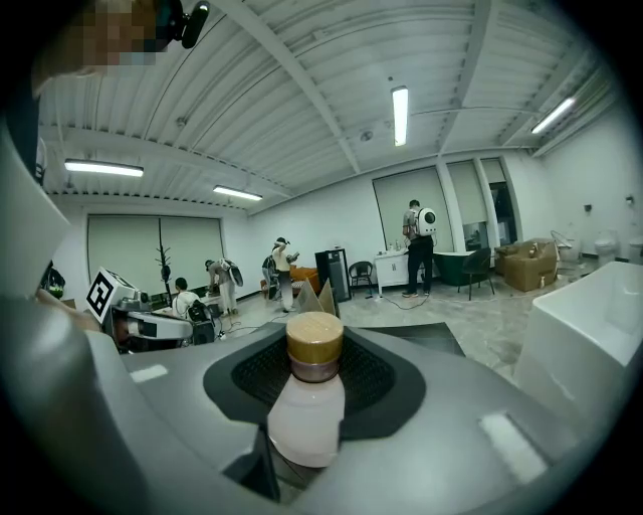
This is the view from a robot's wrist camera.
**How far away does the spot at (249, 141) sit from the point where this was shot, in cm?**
The camera is 181.5 cm from the spot at (249, 141).

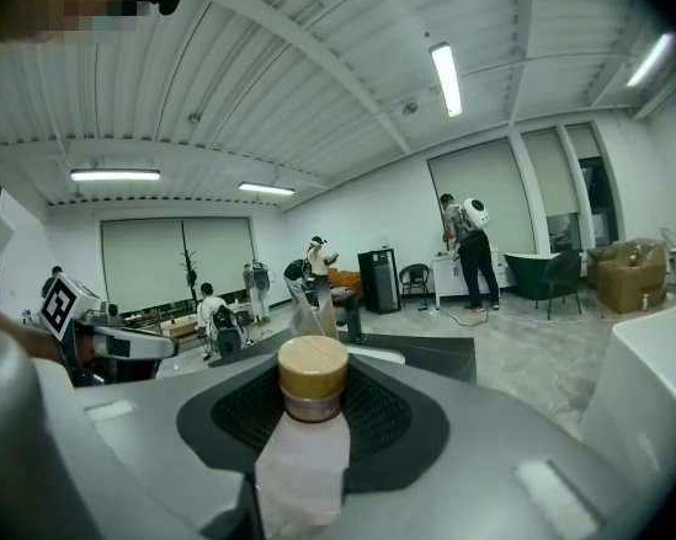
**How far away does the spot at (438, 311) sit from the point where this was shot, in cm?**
The camera is 251.3 cm from the spot at (438, 311).

